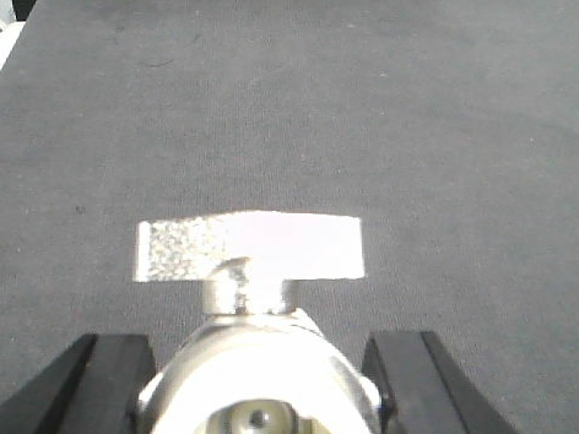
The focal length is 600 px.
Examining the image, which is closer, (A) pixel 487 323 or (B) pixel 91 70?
(A) pixel 487 323

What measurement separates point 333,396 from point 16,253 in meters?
0.431

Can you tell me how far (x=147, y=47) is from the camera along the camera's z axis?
0.690 metres

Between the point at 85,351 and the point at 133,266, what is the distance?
364 millimetres

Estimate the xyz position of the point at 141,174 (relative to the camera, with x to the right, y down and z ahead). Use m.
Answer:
(-0.132, -0.038, 0.533)

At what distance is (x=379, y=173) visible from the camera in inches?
21.82

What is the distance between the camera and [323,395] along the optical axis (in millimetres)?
89

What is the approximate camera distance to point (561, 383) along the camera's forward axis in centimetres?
41.5

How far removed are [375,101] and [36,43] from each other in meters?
0.400

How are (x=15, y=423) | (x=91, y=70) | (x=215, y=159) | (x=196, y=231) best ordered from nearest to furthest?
(x=15, y=423)
(x=196, y=231)
(x=215, y=159)
(x=91, y=70)

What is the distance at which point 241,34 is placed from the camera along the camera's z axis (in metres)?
0.719

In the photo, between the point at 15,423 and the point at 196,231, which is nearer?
the point at 15,423

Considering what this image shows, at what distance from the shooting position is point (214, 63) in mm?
672

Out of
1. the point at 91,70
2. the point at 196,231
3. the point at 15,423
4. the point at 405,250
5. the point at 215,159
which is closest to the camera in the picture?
the point at 15,423

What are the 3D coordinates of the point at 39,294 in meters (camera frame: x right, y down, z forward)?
(-0.182, 0.057, 0.435)

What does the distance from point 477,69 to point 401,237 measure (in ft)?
0.959

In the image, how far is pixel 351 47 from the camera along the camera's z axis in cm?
71.4

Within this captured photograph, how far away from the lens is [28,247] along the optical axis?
0.466 metres

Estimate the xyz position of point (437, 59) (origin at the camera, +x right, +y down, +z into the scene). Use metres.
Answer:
(0.168, -0.181, 0.704)

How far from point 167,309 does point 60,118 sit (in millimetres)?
265

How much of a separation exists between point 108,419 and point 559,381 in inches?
15.46

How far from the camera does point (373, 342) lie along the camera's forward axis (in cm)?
10.9

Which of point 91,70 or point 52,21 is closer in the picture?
point 91,70
